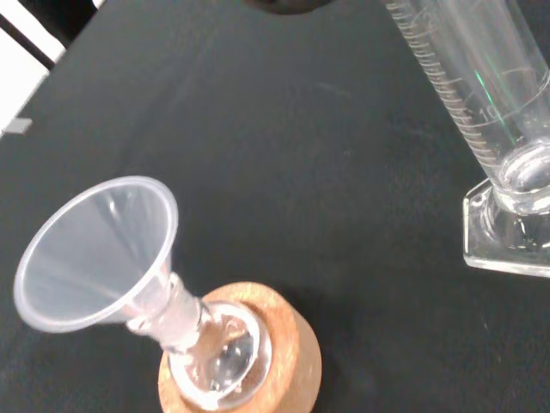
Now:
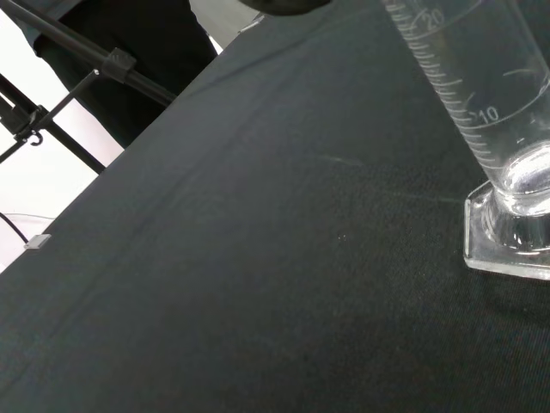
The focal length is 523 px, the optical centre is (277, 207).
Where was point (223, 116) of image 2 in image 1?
[198, 19]
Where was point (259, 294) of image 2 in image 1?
[289, 190]
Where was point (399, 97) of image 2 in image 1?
[374, 38]
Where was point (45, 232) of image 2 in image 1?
[22, 117]
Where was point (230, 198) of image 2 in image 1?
[237, 108]
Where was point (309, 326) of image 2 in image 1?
[333, 212]
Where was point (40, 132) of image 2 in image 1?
out of view
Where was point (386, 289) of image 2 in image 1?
[384, 190]
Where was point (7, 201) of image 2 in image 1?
out of view
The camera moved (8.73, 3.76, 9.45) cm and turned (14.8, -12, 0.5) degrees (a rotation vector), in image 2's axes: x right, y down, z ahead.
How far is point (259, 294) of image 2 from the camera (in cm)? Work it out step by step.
In image 1: (289, 190)
Lens distortion: small
With the camera's turn undone = (289, 190) rotated by (-14.8, 12, -0.5) degrees = (404, 329)
Disparity in x = 404 - 259 = 145 px
Pixels from centre = 404 - 277 = 127 px
Depth = (focal length × move right - pixels from centre × move ahead) / disparity = (523 × 8.73 - 127 × 9.45) / 145 = (4565.79 - 1200.15) / 145 = 3365.64 / 145 = 23.2 cm
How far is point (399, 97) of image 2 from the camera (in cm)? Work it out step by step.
In image 1: (374, 38)
Lens distortion: small
With the camera's turn undone = (374, 38) rotated by (-14.8, 12, -0.5) degrees = (485, 172)
Disparity in x = 485 - 399 = 86 px
Pixels from centre = 485 - 277 = 208 px
Depth = (focal length × move right - pixels from centre × move ahead) / disparity = (523 × 8.73 - 208 × 9.45) / 86 = (4565.79 - 1965.6) / 86 = 2600.19 / 86 = 30.2 cm
